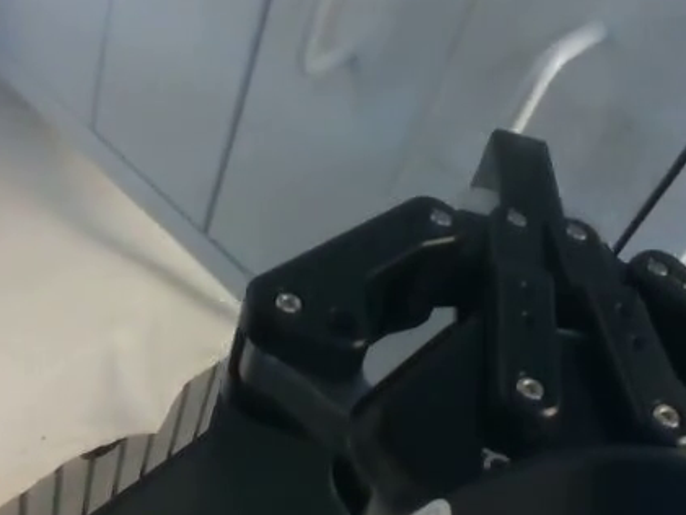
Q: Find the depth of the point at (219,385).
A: about 114 centimeters
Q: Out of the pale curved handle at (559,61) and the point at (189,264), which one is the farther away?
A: the point at (189,264)
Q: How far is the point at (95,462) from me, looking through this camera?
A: about 101 centimeters
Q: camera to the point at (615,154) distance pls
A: about 29 centimeters
